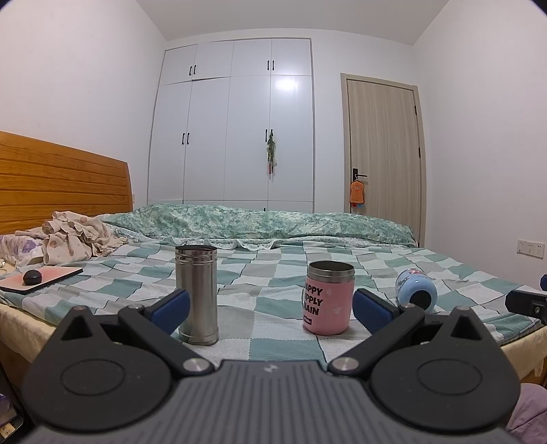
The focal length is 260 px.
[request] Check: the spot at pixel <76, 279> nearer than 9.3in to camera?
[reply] nope
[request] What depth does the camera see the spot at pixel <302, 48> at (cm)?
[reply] 232.2cm
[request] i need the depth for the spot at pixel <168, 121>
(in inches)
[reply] 96.7in
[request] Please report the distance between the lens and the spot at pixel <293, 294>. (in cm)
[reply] 59.2cm
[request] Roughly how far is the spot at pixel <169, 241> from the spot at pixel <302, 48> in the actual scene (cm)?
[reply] 252.1cm
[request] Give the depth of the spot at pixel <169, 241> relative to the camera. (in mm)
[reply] 1122mm
